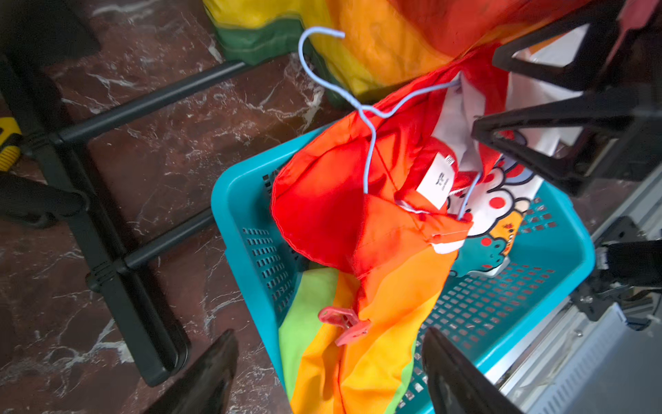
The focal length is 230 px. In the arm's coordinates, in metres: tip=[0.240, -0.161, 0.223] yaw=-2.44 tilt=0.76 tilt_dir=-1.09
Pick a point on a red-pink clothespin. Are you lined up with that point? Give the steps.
Red-pink clothespin: at (341, 316)
Going straight down, the gripper lands at: (305, 305)
Gap right in the image ≈ 0.026 m
Gap up in the image ≈ -0.006 m
Image right, in the arm's axes = (cos(yaw), sin(yaw)) = (cos(-2.44), sin(-2.44)) = (-0.764, -0.645)
Image up, in the arm's axes = (-sin(yaw), cos(yaw)) = (0.645, -0.764)
Move = gap right × image right + gap up × image up = 0.026 × (-0.764, -0.645) + (-0.006) × (0.645, -0.764) = (-0.024, -0.012) m
Target = tip + move = (0.240, -0.161) + (-0.024, -0.012) = (0.216, -0.173) m
Distance to move = √((-0.024)² + (-0.012)²) = 0.027 m
Lined up (within 0.02 m)? 0.027 ≥ 0.02, so no
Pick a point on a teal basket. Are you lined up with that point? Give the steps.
Teal basket: at (486, 312)
Going straight down, the gripper lands at: (305, 305)
Gap right in the image ≈ 0.206 m
Gap up in the image ≈ -0.017 m
Image right, in the arm's axes = (cos(yaw), sin(yaw)) = (cos(-2.44), sin(-2.44)) = (-0.764, -0.645)
Image up, in the arm's axes = (-sin(yaw), cos(yaw)) = (0.645, -0.764)
Move = gap right × image right + gap up × image up = 0.206 × (-0.764, -0.645) + (-0.017) × (0.645, -0.764) = (-0.168, -0.120) m
Target = tip + move = (0.240, -0.161) + (-0.168, -0.120) = (0.072, -0.281) m
Distance to move = √((-0.168)² + (-0.120)²) = 0.206 m
Lined up (within 0.02 m)? 0.206 ≥ 0.02, so no
